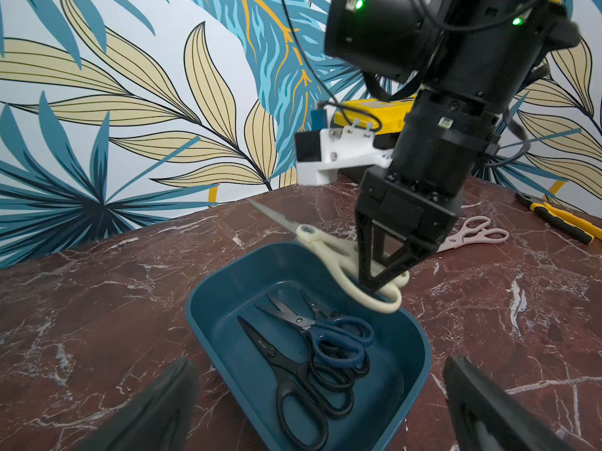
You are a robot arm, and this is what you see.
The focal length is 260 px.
Along the gripper's pointing direction, how far is the fingertip plane from the teal storage box located at (227, 286)? 202 mm
left or right of the jaws: the teal storage box located at (227, 286) left
